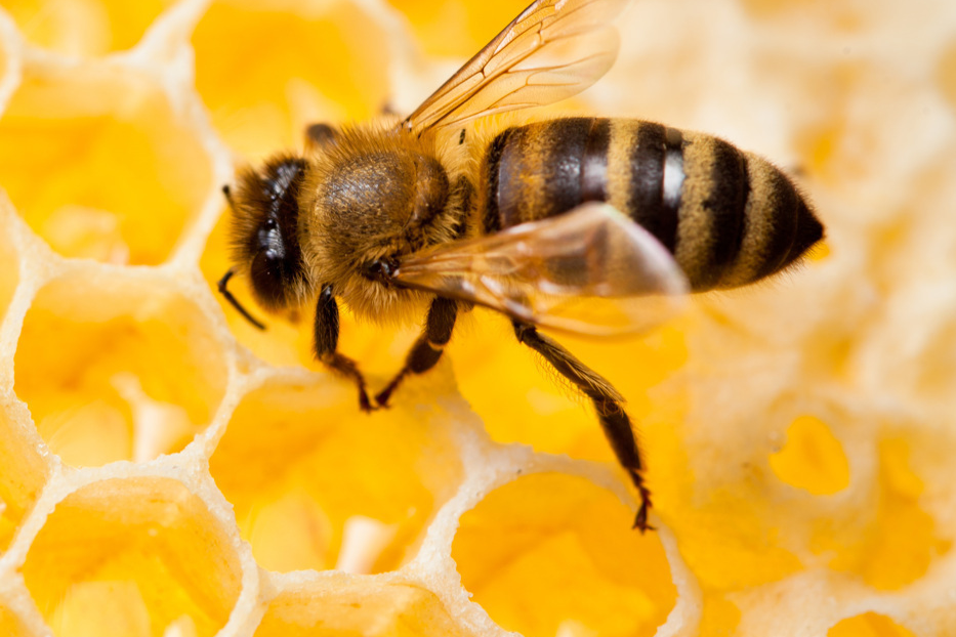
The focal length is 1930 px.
Input: How far away from the viewer does the bee seen at (x=517, y=202) sit? (Unit: mm) Roughly is fine.
Output: 41
Input: For this image, determine the depth of the spot at (x=690, y=67). (Unit: mm) Roughly is fine.
Output: 48
Input: So how far away from us is the spot at (x=371, y=560) in this picture? (Unit: mm) Roughly is fine.
Output: 44
